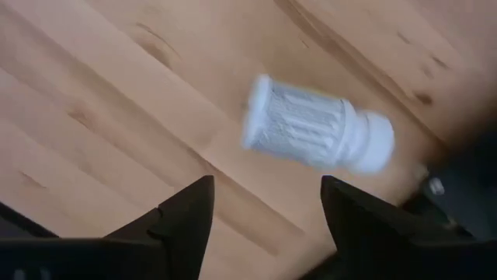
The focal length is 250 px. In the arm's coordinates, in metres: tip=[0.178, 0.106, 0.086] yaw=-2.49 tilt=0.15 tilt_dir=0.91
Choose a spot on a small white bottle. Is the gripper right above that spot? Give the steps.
Small white bottle: at (306, 127)
Where the gripper would land: (275, 141)
Offset right in the image ≈ 0.018 m
Offset up in the image ≈ 0.009 m
Image right, in the arm's axes = (cos(yaw), sin(yaw)) = (cos(-2.49), sin(-2.49)) = (-0.795, -0.606)
Image up, in the arm's axes = (-sin(yaw), cos(yaw)) = (0.606, -0.795)
Move = offset right * image right + offset up * image up = 0.018 * (-0.795, -0.606) + 0.009 * (0.606, -0.795) = (-0.009, -0.018) m
New position = tip + move = (0.178, 0.106) + (-0.009, -0.018) = (0.169, 0.088) m
Distance to move = sqrt((-0.009)^2 + (-0.018)^2) = 0.02012 m
Lined up (within 0.02 m)? 0.02012 >= 0.02, so no
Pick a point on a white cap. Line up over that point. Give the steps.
White cap: at (373, 159)
Where the gripper would land: (275, 141)
Offset right in the image ≈ 0.063 m
Offset up in the image ≈ -0.013 m
Image right, in the arm's axes = (cos(yaw), sin(yaw)) = (cos(-2.49), sin(-2.49)) = (-0.795, -0.606)
Image up, in the arm's axes = (-sin(yaw), cos(yaw)) = (0.606, -0.795)
Move = offset right * image right + offset up * image up = 0.063 * (-0.795, -0.606) + (-0.013) * (0.606, -0.795) = (-0.058, -0.028) m
New position = tip + move = (0.178, 0.106) + (-0.058, -0.028) = (0.120, 0.078) m
Distance to move = sqrt((-0.058)^2 + (-0.028)^2) = 0.064 m
Lined up before the move (within 0.02 m)? 0.064 >= 0.02, so no
